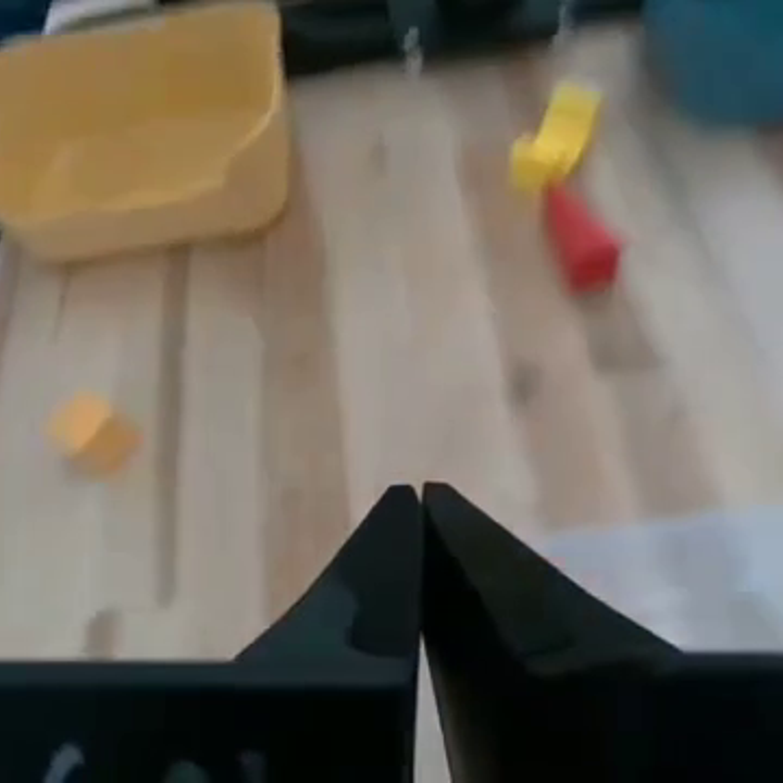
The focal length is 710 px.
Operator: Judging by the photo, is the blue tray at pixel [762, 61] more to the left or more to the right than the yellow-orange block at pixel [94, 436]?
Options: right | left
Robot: right
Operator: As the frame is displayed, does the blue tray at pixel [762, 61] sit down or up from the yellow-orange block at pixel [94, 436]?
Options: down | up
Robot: up
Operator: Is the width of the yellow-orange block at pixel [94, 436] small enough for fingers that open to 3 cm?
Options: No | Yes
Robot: No
